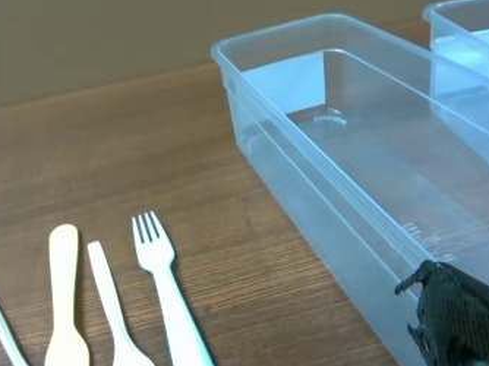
Decreasing the gripper's distance from the container @ [391, 150] requires a lateral move to the right.
Since the white fork @ [180, 321] won't move, the container @ [391, 150] must go to the left in the image to meet it.
the on-screen vertical direction for getting the white fork @ [180, 321] to the container @ [391, 150] is up
the on-screen vertical direction for getting the container @ [391, 150] to the white plastic utensil @ [66, 356] is down
To reach the container @ [391, 150], the white plastic utensil @ [66, 356] would have to move horizontally in the image, toward the right.
